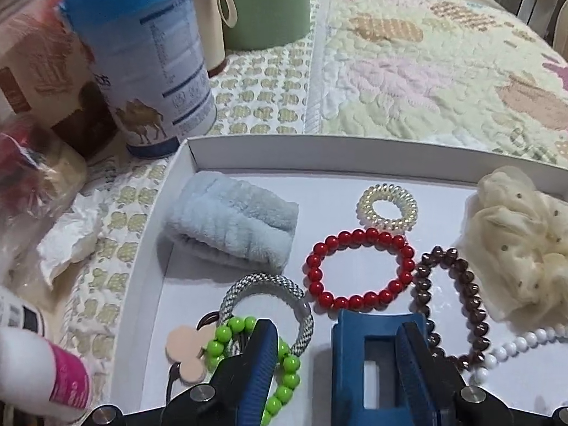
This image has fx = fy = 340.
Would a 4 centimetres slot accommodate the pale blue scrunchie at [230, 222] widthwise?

No.

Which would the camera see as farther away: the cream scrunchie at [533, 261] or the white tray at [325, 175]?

The white tray.

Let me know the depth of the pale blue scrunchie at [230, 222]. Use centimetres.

Around 19.0 centimetres.

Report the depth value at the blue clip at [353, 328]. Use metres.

Around 0.170 metres.

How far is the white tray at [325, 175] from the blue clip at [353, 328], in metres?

Around 0.133 metres.

